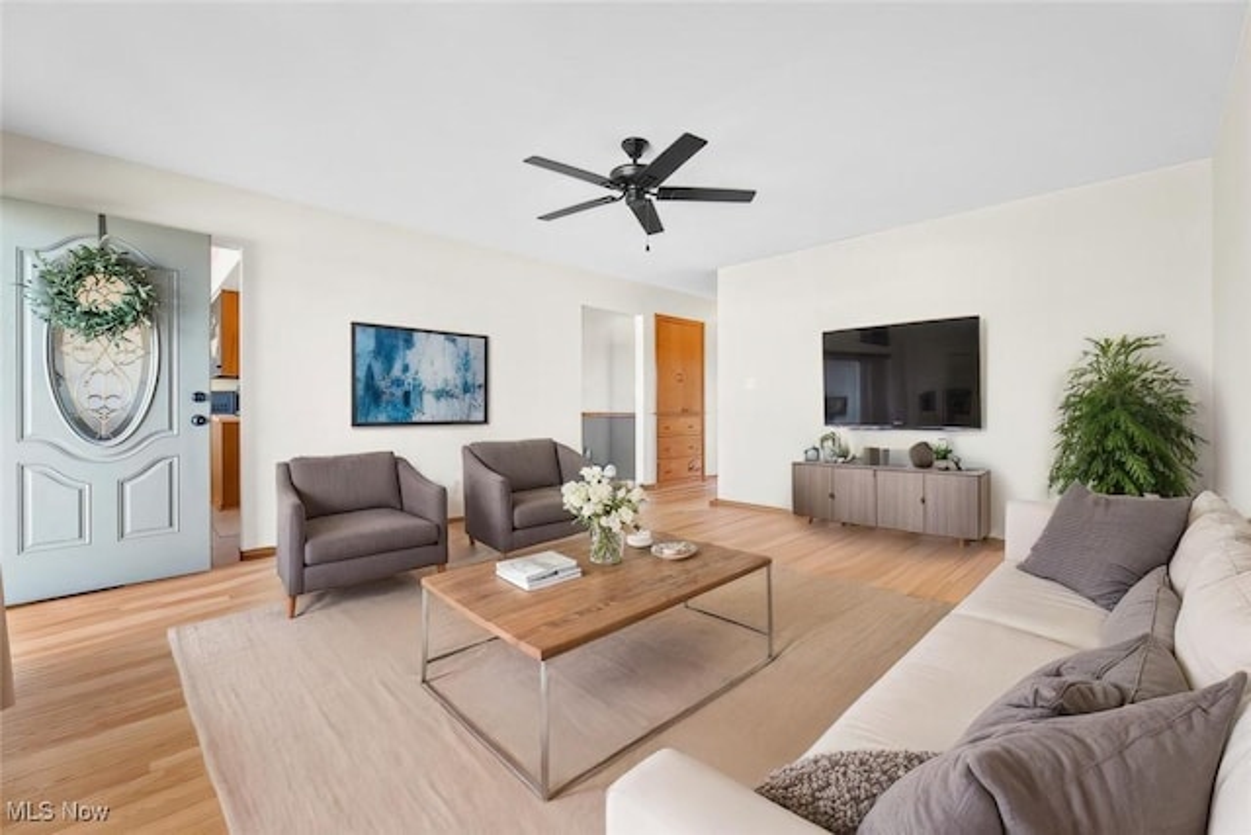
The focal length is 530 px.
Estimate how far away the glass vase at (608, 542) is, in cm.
230.9
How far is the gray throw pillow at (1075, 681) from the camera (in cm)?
83.3
